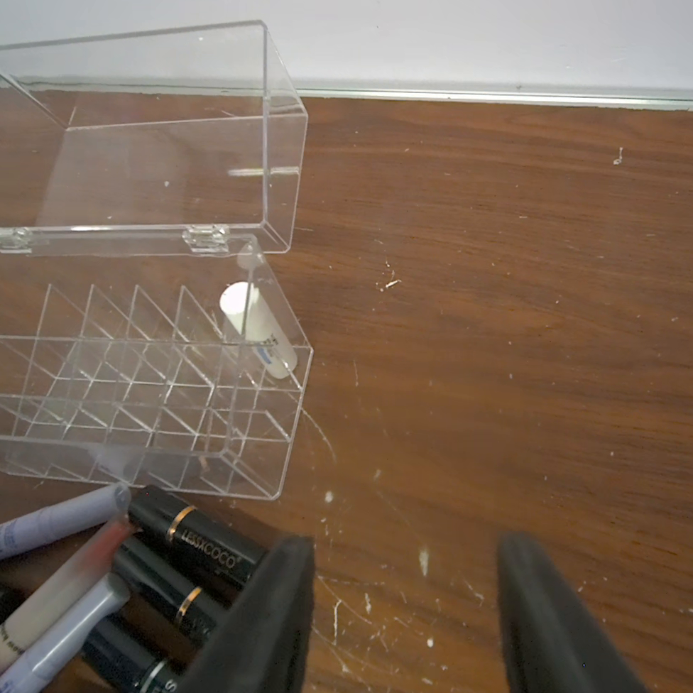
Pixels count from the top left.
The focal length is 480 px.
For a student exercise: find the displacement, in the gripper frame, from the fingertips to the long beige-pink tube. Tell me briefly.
The long beige-pink tube is 15.4 cm to the left, 14.1 cm down and 9.3 cm forward.
